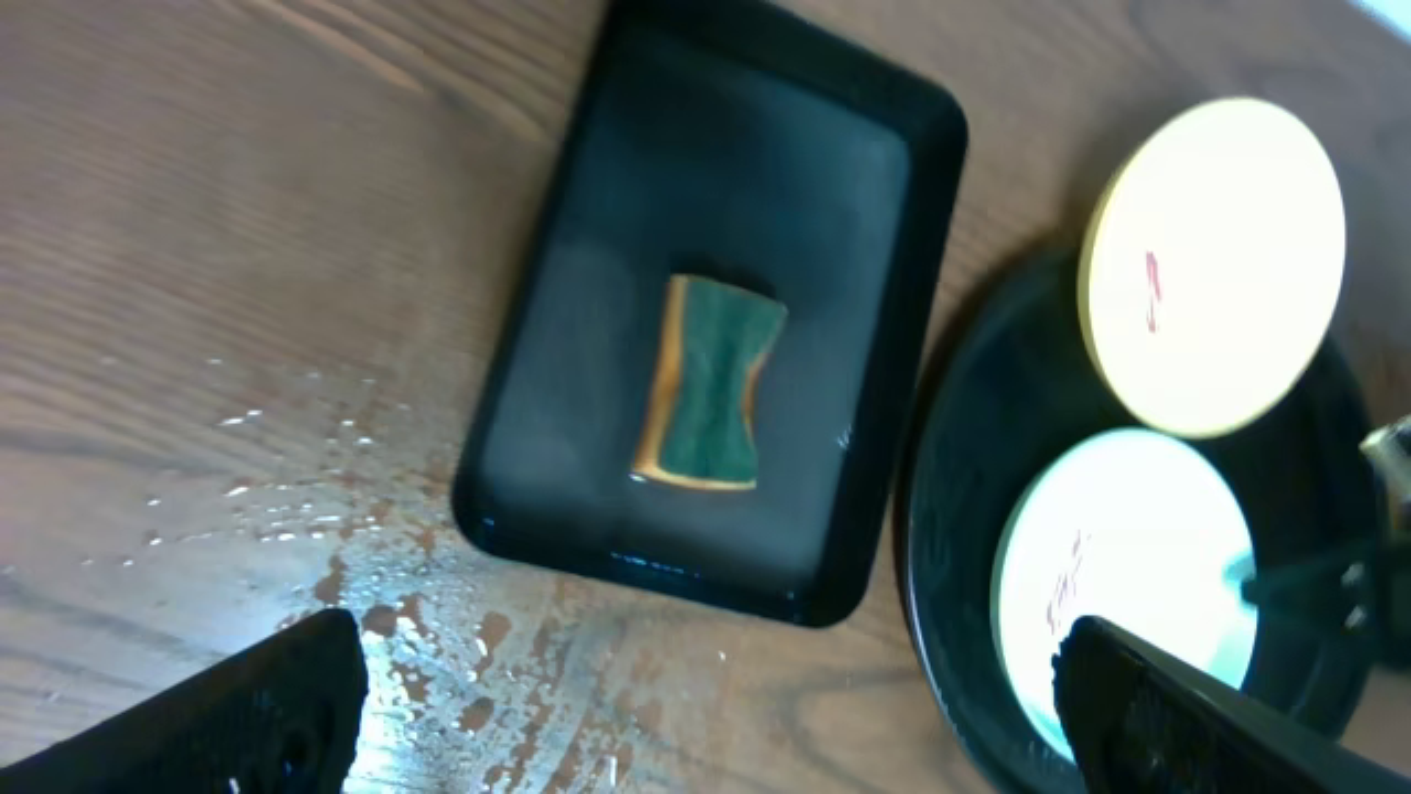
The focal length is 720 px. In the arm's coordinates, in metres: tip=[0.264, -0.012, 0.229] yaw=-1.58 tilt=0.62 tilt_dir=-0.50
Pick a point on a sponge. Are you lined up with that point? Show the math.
Sponge: pixel (722, 323)
Spot straight below the gripper: (538, 513)
Offset right in the image ≈ 0.074 m
Offset up in the image ≈ 0.086 m
Image right, in the arm's axes = (cos(yaw), sin(yaw)) = (cos(-1.58), sin(-1.58)) = (-0.009, -1.000)
Image up, in the arm's axes = (-sin(yaw), cos(yaw)) = (1.000, -0.009)
Move = offset right * image right + offset up * image up = 0.074 * (-0.009, -1.000) + 0.086 * (1.000, -0.009) = (0.085, -0.075) m
New position = tip + move = (0.264, -0.012) + (0.085, -0.075) = (0.349, -0.087) m
Distance to move = sqrt(0.085^2 + (-0.075)^2) = 0.113 m
Lined up (within 0.02 m)? 0.113 >= 0.02, so no
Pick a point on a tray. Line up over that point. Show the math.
Tray: pixel (757, 175)
Spot straight below the gripper: (538, 513)
Offset right in the image ≈ 0.101 m
Offset up in the image ≈ 0.168 m
Image right, in the arm's axes = (cos(yaw), sin(yaw)) = (cos(-1.58), sin(-1.58)) = (-0.009, -1.000)
Image up, in the arm's axes = (-sin(yaw), cos(yaw)) = (1.000, -0.009)
Move = offset right * image right + offset up * image up = 0.101 * (-0.009, -1.000) + 0.168 * (1.000, -0.009) = (0.167, -0.103) m
New position = tip + move = (0.264, -0.012) + (0.167, -0.103) = (0.431, -0.115) m
Distance to move = sqrt(0.167^2 + (-0.103)^2) = 0.196 m
Lined up before the move (within 0.02 m)? 0.196 >= 0.02, so no
